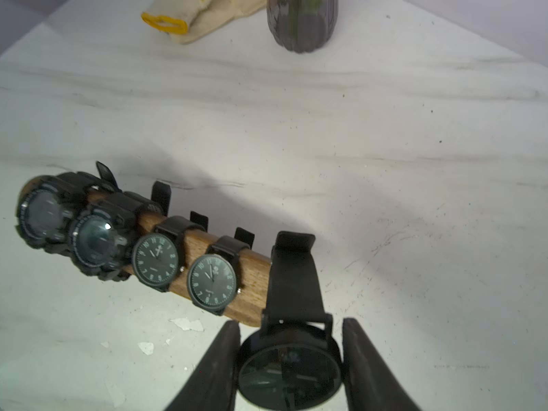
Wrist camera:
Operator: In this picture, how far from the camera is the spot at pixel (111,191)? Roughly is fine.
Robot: 0.23 meters
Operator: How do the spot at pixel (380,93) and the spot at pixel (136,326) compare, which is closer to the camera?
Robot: The spot at pixel (136,326)
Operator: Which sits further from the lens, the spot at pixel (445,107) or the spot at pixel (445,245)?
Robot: The spot at pixel (445,107)
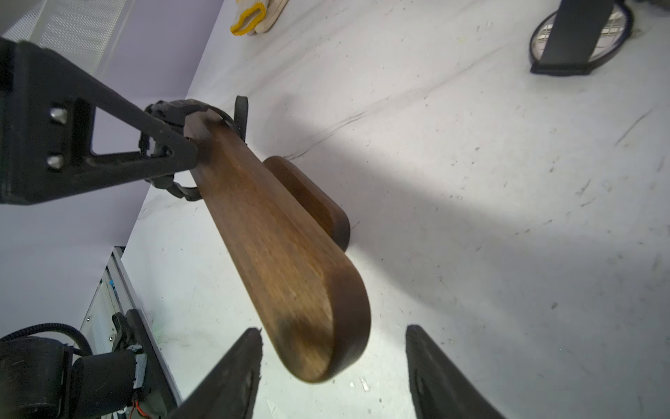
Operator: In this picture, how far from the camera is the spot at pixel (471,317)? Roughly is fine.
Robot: 0.13 meters
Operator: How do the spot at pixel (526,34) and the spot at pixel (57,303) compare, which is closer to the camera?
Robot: The spot at pixel (526,34)
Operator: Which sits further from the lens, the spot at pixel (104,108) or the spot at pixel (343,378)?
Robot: The spot at pixel (343,378)
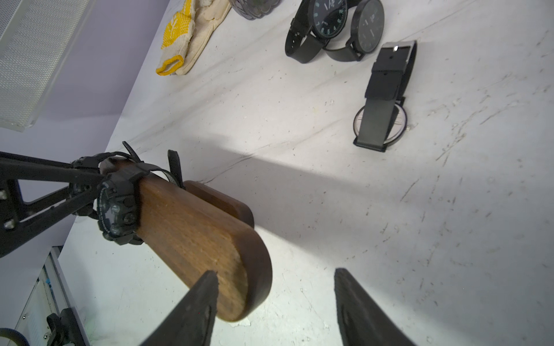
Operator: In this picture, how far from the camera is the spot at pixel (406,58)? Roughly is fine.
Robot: 0.14 meters
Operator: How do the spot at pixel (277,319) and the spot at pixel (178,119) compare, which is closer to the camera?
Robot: The spot at pixel (277,319)
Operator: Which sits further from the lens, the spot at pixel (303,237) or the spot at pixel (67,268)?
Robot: The spot at pixel (67,268)
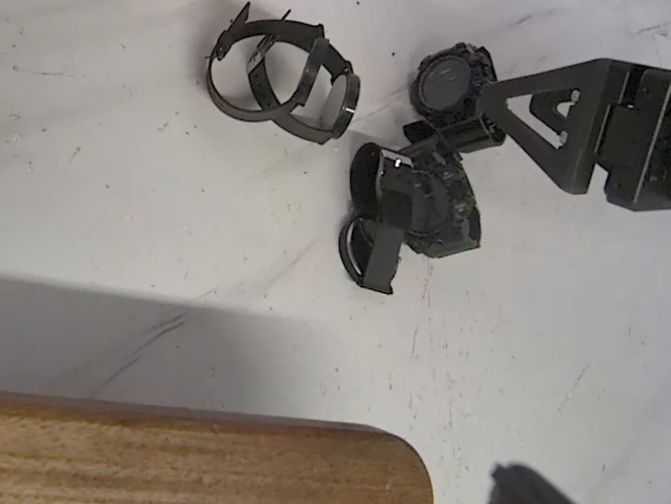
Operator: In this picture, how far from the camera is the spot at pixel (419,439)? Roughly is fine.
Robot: 0.43 meters
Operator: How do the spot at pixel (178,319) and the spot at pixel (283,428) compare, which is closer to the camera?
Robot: The spot at pixel (283,428)
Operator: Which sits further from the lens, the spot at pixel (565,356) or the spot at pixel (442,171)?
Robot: The spot at pixel (565,356)
